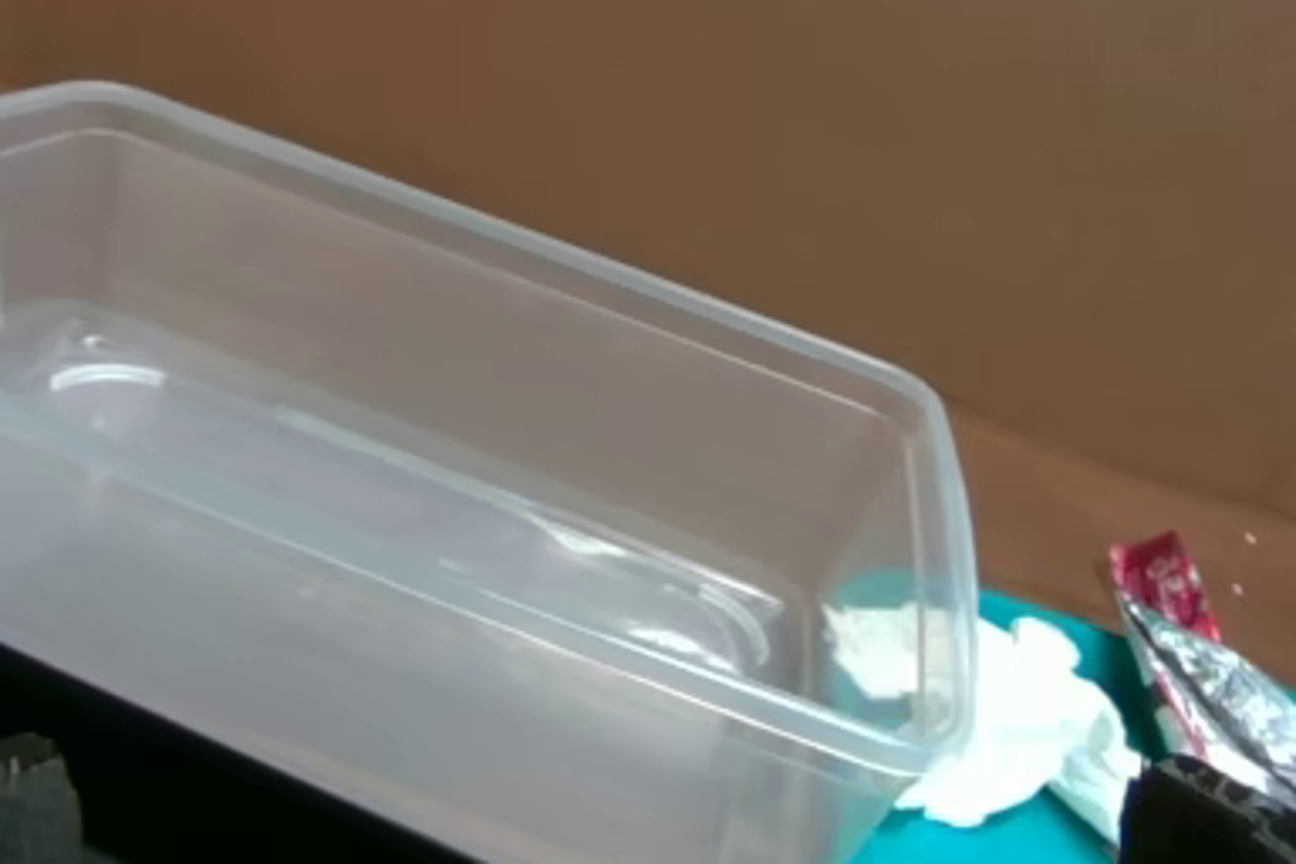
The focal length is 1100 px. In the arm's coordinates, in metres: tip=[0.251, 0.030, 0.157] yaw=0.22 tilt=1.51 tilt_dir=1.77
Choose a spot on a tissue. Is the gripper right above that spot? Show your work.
Tissue: at (1004, 720)
Spot straight below the gripper: below the image
Gap right in the image ~ 0.175 m
Gap up in the image ~ 0.187 m
Image right, in the arm's axes = (cos(yaw), sin(yaw)) = (cos(0.22), sin(0.22)) = (0.976, 0.218)
Image up, in the arm's axes = (-sin(yaw), cos(yaw)) = (-0.218, 0.976)
Move = gap right * image right + gap up * image up = 0.175 * (0.976, 0.218) + 0.187 * (-0.218, 0.976) = (0.130, 0.221) m
Target = tip + move = (0.251, 0.030) + (0.130, 0.221) = (0.381, 0.251) m
Length of the move = sqrt(0.130**2 + 0.221**2) = 0.256 m
Lined up (within 0.02 m)? 0.256 >= 0.02, so no
